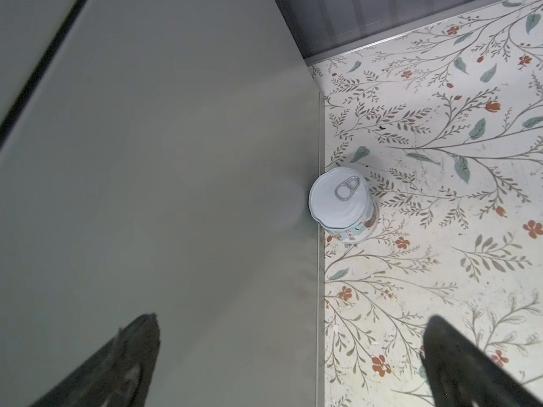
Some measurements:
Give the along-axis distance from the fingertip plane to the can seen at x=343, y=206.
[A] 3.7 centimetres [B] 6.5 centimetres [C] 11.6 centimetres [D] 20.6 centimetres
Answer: D
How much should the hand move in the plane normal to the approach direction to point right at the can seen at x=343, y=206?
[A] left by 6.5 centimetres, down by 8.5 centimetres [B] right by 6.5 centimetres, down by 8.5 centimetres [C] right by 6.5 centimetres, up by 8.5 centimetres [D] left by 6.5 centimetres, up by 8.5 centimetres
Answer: B
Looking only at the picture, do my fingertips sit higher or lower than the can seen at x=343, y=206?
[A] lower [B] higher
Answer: A
